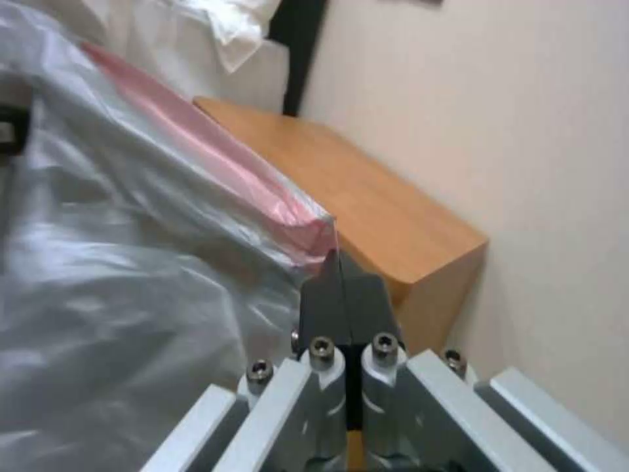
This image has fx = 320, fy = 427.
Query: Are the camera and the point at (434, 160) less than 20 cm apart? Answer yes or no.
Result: no
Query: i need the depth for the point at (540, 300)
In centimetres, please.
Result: 49.2 cm
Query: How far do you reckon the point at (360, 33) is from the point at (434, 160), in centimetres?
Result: 26.0 cm
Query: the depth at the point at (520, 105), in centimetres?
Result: 49.1 cm
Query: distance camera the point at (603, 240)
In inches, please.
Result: 17.3 in
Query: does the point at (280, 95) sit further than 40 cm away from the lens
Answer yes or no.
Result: yes
